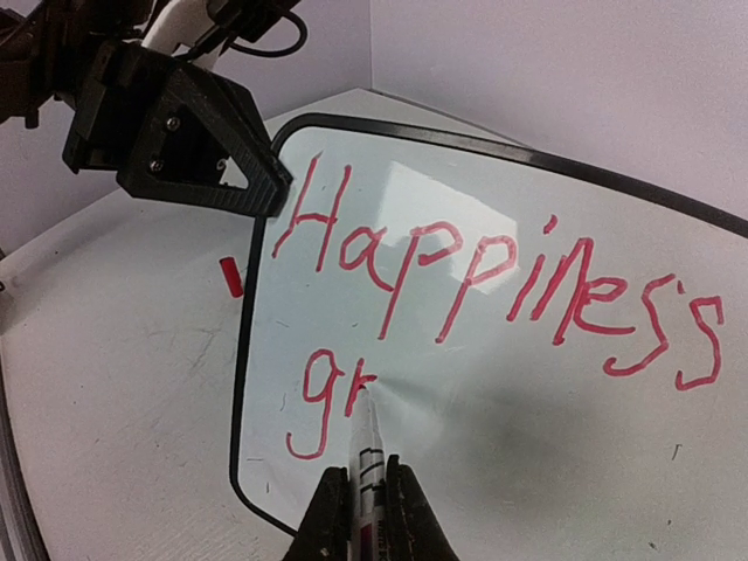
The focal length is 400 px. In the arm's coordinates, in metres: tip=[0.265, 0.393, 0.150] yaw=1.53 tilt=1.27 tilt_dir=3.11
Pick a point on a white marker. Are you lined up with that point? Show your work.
White marker: pixel (367, 468)
Going straight down, the gripper lands at: (377, 557)
Error right in the picture ~ -0.002 m
Error up in the picture ~ 0.002 m
Picture right, in the arm's axes = (cos(yaw), sin(yaw)) = (cos(1.53), sin(1.53)) = (0.041, 0.999)
Picture up, in the arm's axes = (-sin(yaw), cos(yaw)) = (-0.999, 0.041)
Move = error right * picture right + error up * picture up = -0.002 * (0.041, 0.999) + 0.002 * (-0.999, 0.041) = (-0.002, -0.002) m
Target = tip + move = (0.265, 0.393) + (-0.002, -0.002) = (0.263, 0.391) m
Length of the move = sqrt((-0.002)**2 + (-0.002)**2) = 0.003 m
Lined up (within 0.02 m)? 0.003 < 0.02, so yes
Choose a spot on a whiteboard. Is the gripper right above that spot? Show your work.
Whiteboard: pixel (535, 312)
Going straight down, the gripper lands at: (377, 557)
Error right in the picture ~ 0.055 m
Error up in the picture ~ 0.051 m
Picture right, in the arm's axes = (cos(yaw), sin(yaw)) = (cos(1.53), sin(1.53)) = (0.041, 0.999)
Picture up, in the arm's axes = (-sin(yaw), cos(yaw)) = (-0.999, 0.041)
Move = error right * picture right + error up * picture up = 0.055 * (0.041, 0.999) + 0.051 * (-0.999, 0.041) = (-0.049, 0.057) m
Target = tip + move = (0.265, 0.393) + (-0.049, 0.057) = (0.216, 0.450) m
Length of the move = sqrt((-0.049)**2 + 0.057**2) = 0.075 m
Lined up (within 0.02 m)? 0.075 >= 0.02, so no
